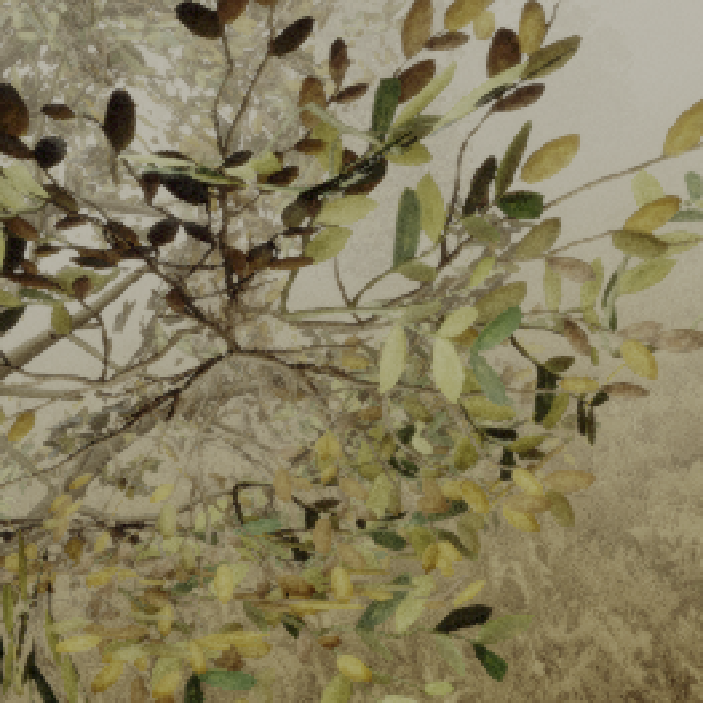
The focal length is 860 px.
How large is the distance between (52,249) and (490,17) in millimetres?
1067

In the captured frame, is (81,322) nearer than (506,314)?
No

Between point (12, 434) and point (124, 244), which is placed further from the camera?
point (12, 434)

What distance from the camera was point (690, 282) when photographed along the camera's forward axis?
12747 mm

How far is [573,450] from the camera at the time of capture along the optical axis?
799 centimetres

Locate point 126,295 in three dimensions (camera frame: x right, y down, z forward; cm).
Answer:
(-847, -197, 3126)

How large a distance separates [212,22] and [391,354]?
640 millimetres

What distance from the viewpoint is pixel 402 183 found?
1695 centimetres

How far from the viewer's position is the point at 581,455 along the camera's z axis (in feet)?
27.4

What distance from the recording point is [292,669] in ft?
17.8

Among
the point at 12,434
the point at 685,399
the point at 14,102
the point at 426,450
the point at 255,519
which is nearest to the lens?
the point at 14,102

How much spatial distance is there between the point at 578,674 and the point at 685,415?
14.0ft

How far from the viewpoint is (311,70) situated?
5.73m

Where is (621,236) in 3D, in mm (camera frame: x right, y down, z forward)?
(465, -191, 1670)

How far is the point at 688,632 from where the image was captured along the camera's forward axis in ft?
17.1

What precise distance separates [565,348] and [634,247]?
9.53 meters

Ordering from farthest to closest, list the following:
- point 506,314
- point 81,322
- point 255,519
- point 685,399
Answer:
point 685,399
point 81,322
point 255,519
point 506,314

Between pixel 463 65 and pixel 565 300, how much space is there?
55.1 feet

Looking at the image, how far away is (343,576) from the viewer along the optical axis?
176 cm

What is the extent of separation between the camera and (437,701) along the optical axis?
15.7ft

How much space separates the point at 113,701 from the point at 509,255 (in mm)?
3985

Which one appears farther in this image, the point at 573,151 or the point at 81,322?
the point at 81,322
